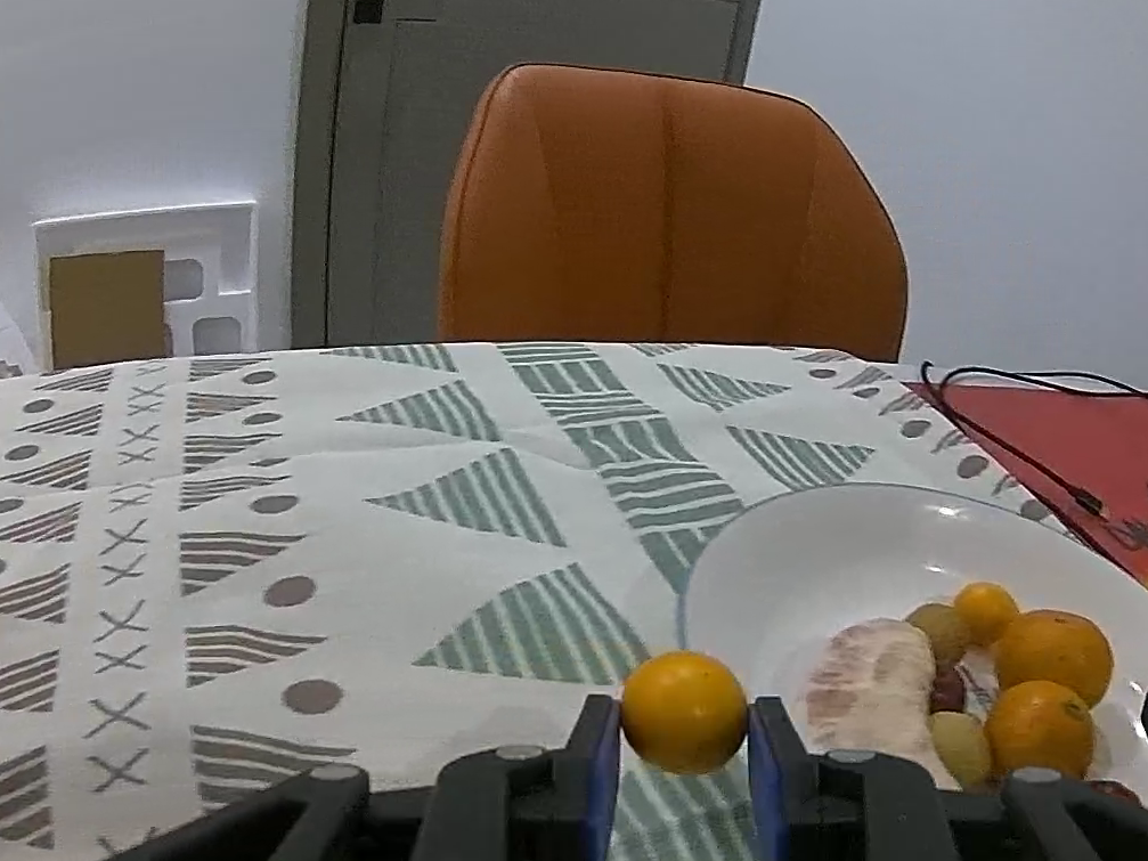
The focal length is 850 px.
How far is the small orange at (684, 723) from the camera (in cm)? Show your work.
True size ≈ 2.2 cm
Endpoints: (684, 650), (684, 773)
Size in the image = 773 − 650 = 123 px
Distance = focal length × true size ÷ size in the image = 850 × 2.2 ÷ 123 = 15.2 cm
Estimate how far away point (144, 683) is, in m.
0.216
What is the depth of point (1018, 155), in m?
1.004
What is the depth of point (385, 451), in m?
0.356
